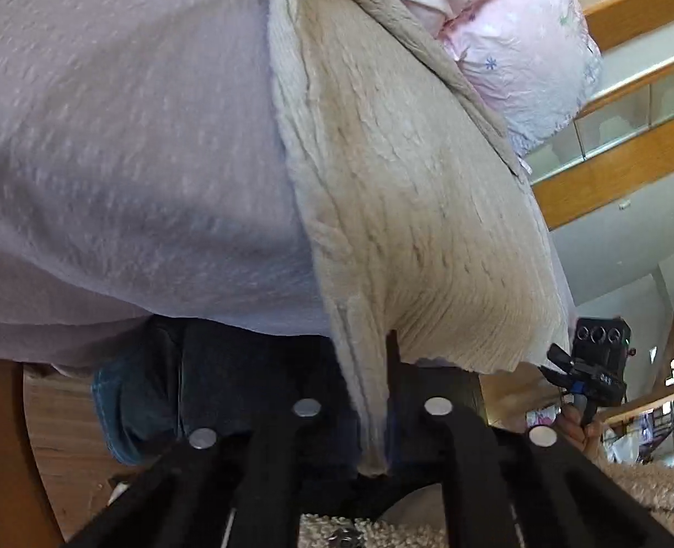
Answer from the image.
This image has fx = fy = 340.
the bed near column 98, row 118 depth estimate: 5.1 centimetres.
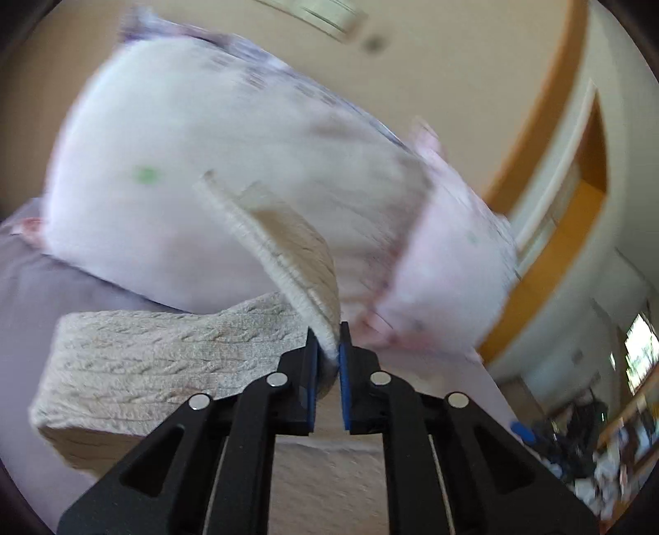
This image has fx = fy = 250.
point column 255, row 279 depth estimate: 27.8 centimetres.
